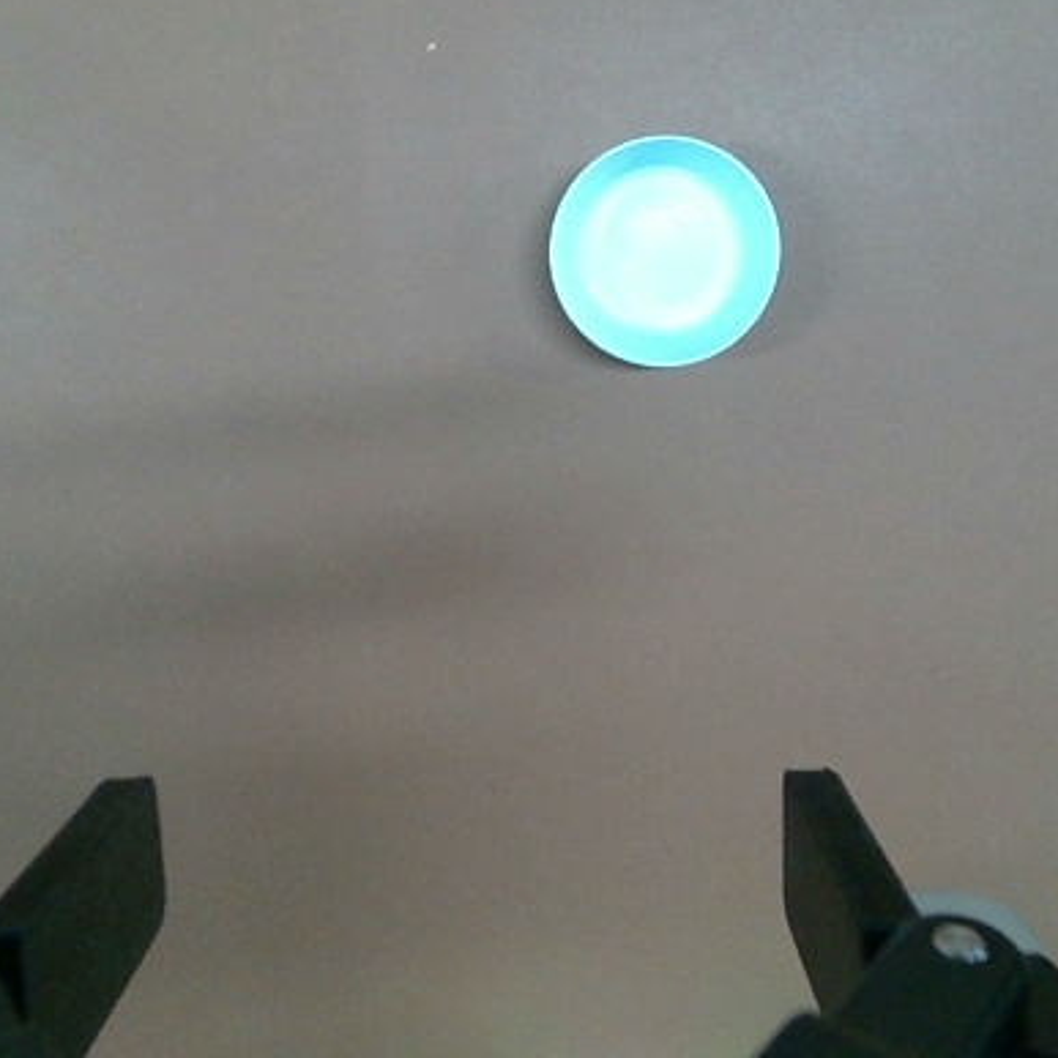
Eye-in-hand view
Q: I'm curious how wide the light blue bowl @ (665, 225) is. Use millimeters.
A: 125 mm
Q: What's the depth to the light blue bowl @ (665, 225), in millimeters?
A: 587 mm
